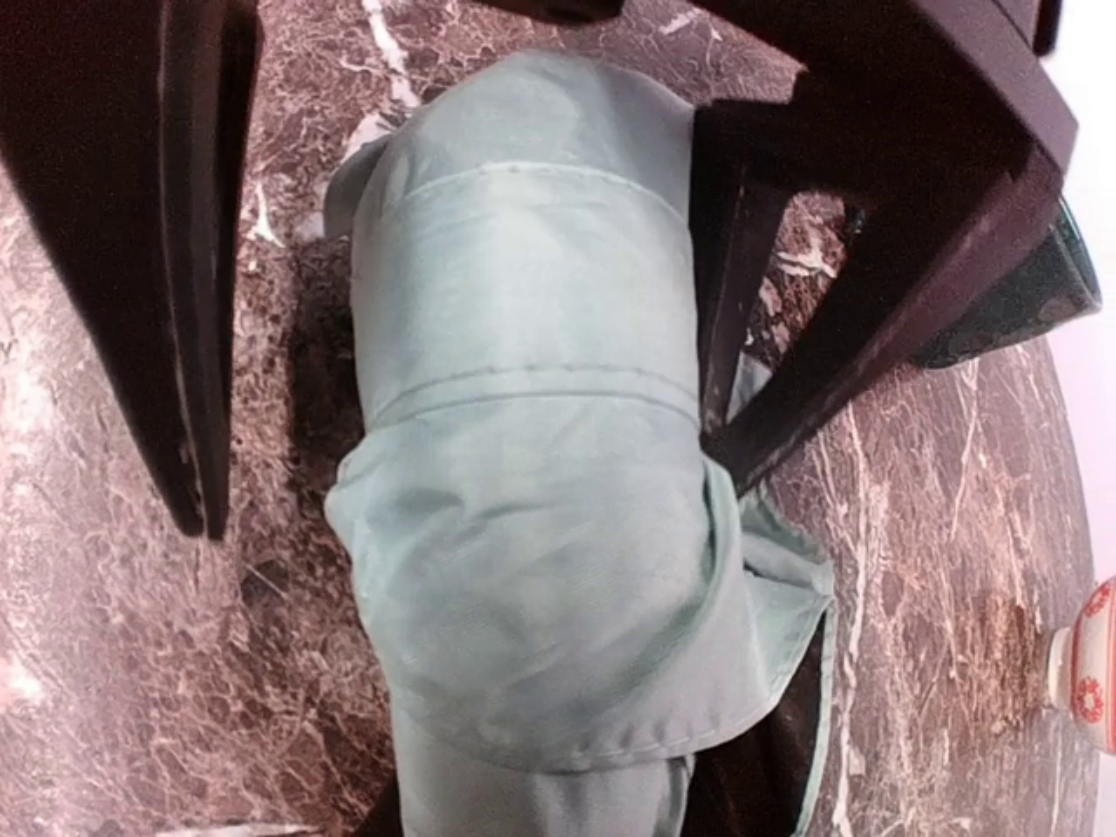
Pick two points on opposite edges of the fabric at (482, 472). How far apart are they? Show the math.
Real size ≈ 4.3 cm
Edges: (326, 511), (695, 420)
Apparent size = √((695 - 326)² + (511 - 420)²) = 380 px
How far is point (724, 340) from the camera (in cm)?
10.1
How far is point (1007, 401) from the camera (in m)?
0.272
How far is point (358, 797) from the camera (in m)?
0.088
